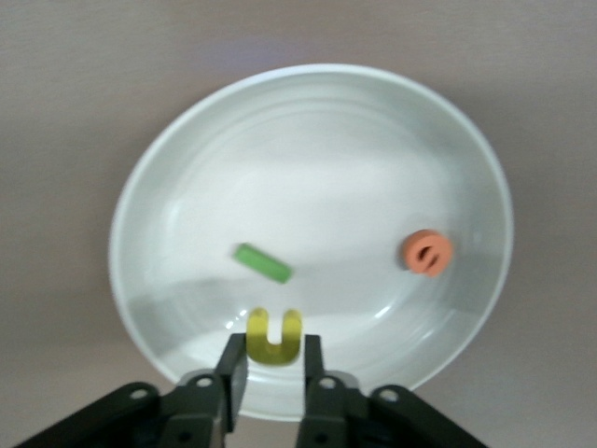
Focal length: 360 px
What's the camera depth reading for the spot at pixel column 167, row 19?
Approx. 15.3 centimetres.

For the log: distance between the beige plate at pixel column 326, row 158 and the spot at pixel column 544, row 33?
Approx. 11.9 centimetres.

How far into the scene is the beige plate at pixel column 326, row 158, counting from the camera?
Approx. 17.9 centimetres.

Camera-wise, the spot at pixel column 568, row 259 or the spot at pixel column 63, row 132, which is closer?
The spot at pixel column 63, row 132.

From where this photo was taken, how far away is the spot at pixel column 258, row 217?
Approx. 18.8 centimetres.

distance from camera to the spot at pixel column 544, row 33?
Approx. 17.0 centimetres.

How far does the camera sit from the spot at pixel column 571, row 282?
Approx. 23.0 centimetres.

